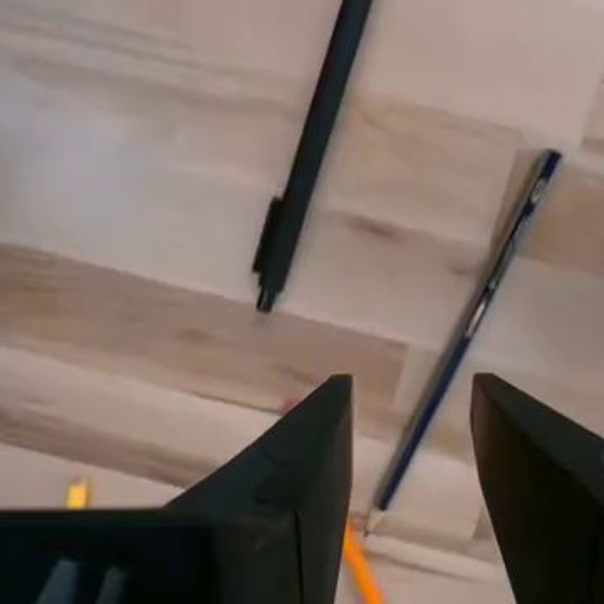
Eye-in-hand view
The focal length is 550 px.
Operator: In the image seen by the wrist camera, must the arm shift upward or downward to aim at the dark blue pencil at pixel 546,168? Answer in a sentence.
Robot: In the camera picture, the vertical way to aim at the dark blue pencil at pixel 546,168 is up.
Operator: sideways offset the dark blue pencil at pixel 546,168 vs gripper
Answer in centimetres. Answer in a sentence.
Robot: Compared with the fingertips, the dark blue pencil at pixel 546,168 sits off to the side by 5.5 cm to the right.
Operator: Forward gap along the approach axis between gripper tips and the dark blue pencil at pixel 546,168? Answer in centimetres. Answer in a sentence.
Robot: Moving straight along its axis, the tool tip reaches the level of the dark blue pencil at pixel 546,168 after 10.8 cm.
